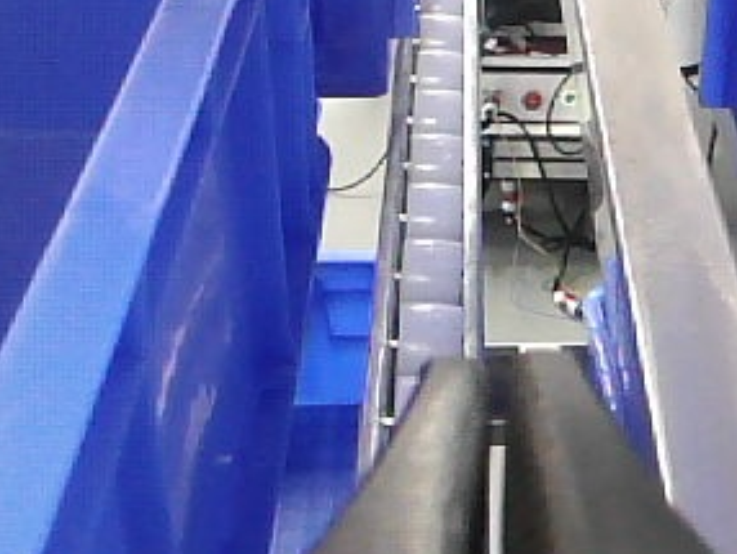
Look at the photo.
Which sits closer to the camera, pixel (3, 542) or the roller track, in this frame? Not visible? Then just say "unknown".
pixel (3, 542)
Pixel (256, 550) is how far from the camera?
roughly 350 mm
